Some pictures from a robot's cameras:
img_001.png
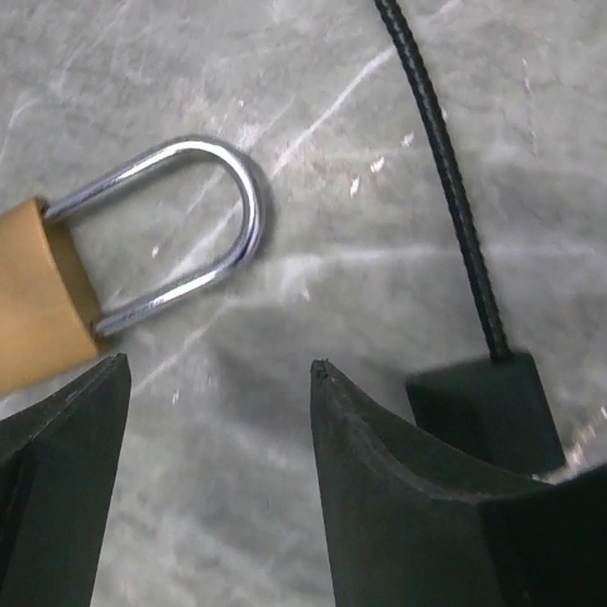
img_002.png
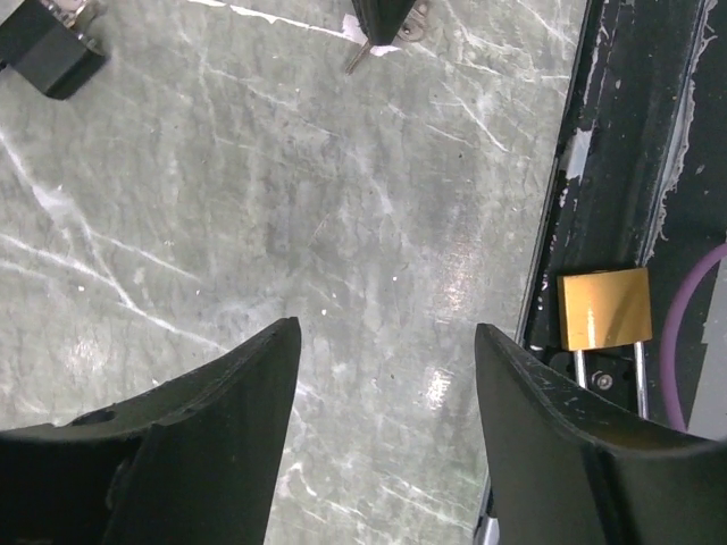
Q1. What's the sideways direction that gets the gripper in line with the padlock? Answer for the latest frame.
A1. right

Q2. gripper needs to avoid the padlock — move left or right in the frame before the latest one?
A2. right

